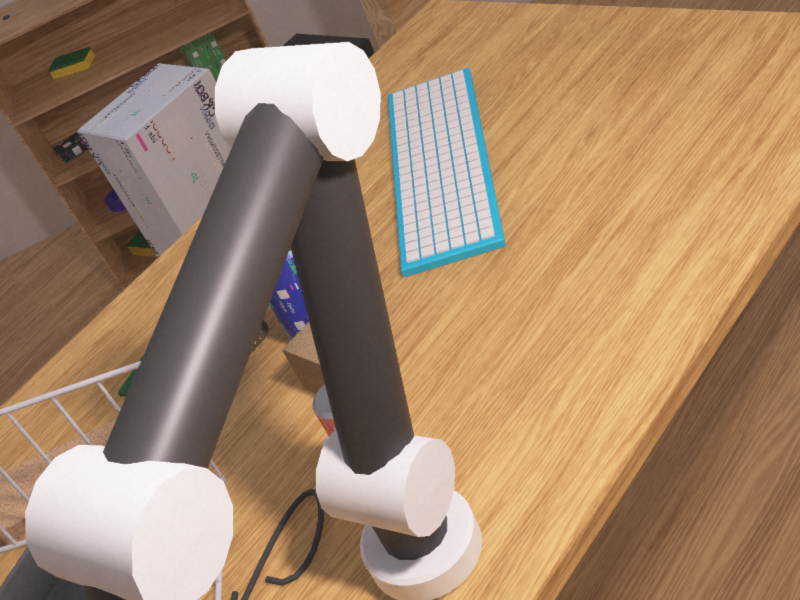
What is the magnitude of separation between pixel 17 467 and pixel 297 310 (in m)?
0.38

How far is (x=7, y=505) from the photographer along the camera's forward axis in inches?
47.82

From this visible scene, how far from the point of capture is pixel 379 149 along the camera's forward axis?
5.092 ft

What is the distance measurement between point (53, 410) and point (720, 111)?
917mm

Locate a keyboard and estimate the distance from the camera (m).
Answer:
[441,175], 1.417 m

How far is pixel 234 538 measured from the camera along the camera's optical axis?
1.09 m

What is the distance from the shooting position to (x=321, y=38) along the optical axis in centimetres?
298.8

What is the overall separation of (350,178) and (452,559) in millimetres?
357

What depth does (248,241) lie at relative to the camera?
0.70 m

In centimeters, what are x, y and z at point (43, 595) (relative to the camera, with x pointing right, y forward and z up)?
(-36.9, 111.2, -30.5)

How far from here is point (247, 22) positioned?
118.56 inches

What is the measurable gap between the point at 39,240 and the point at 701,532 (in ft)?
7.95

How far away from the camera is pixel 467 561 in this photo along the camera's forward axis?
0.95 meters

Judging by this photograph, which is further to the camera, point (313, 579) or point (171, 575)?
point (313, 579)

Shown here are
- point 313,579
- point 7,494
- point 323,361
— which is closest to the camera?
point 323,361

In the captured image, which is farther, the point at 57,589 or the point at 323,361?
the point at 57,589

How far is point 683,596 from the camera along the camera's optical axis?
1809mm

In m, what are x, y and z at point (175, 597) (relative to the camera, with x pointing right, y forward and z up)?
(-0.129, 0.618, -0.171)
